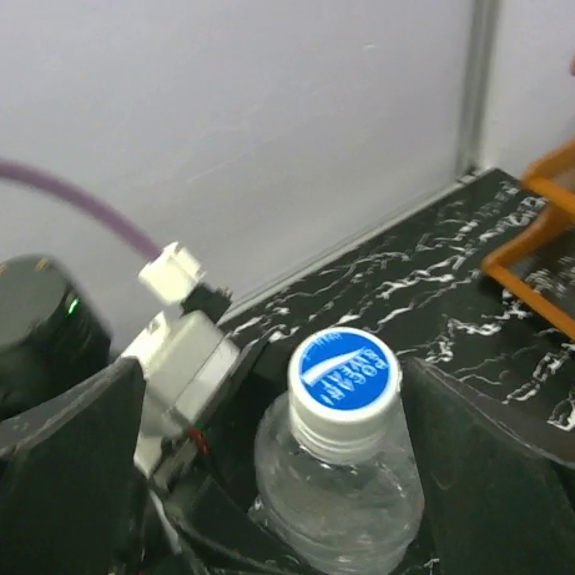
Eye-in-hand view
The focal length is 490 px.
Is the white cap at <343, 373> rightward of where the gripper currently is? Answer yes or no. yes
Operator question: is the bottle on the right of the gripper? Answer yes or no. yes
